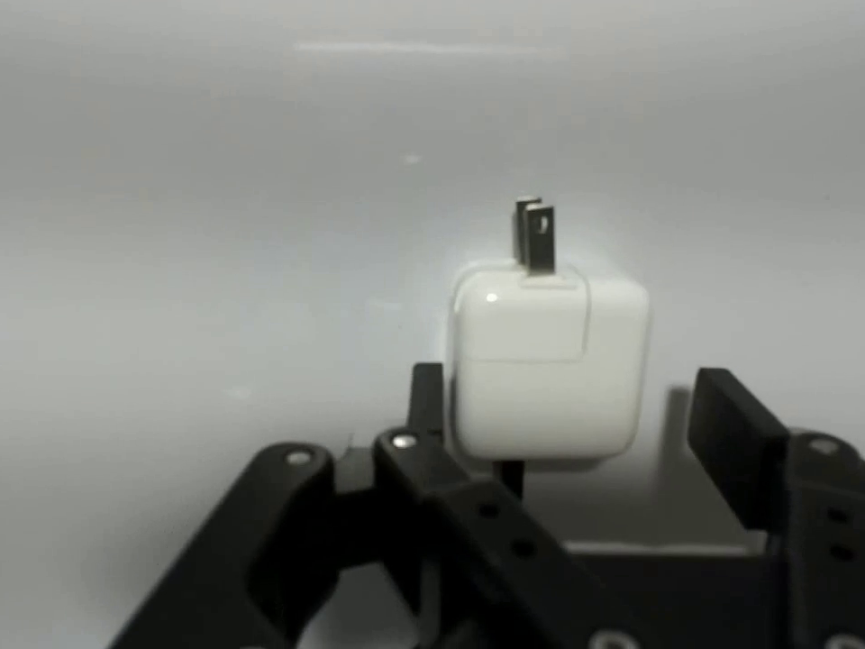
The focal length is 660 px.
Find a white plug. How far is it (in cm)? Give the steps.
Location: (550, 323)
Endpoints: (550, 206), (550, 458)
Size in the image = 458 − 206 = 252 px
Physical size ≈ 6.4 cm
Distance = focal length × physical size ÷ size in the image = 660 × 6.4 ÷ 252 = 16.8 cm
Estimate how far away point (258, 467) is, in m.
0.11
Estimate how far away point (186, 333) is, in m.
0.17
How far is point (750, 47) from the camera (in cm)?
16.6
